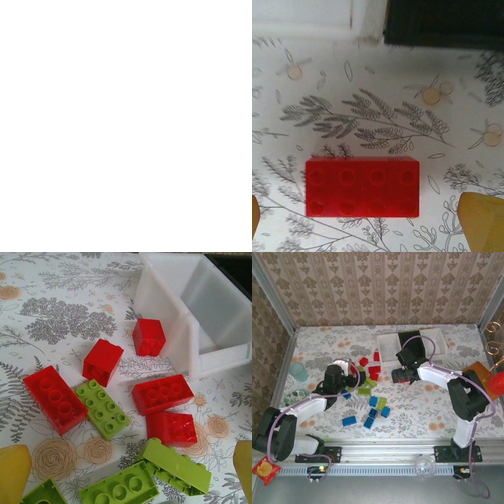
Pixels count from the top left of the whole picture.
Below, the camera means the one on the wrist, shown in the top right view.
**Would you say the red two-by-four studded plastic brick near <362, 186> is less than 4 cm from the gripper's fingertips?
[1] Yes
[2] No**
[1] Yes

